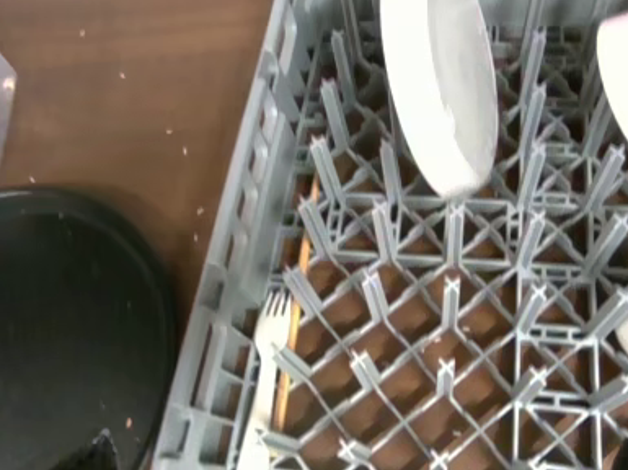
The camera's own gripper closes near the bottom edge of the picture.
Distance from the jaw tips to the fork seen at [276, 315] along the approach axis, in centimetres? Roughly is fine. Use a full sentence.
The approach depth from the fingertips to the fork seen at [276, 315] is about 29cm.

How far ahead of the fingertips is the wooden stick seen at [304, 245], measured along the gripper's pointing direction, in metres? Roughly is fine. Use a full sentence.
In the pointing direction, the distance still to close between the jaws and the wooden stick seen at [304, 245] is 0.33m.

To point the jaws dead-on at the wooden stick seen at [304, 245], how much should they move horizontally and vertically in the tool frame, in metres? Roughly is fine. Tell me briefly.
It's 0.05m to the left and 0.10m down.

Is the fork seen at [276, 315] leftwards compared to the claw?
yes

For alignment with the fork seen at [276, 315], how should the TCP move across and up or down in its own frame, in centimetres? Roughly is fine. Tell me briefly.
You'd move 7cm to the left and 14cm down.

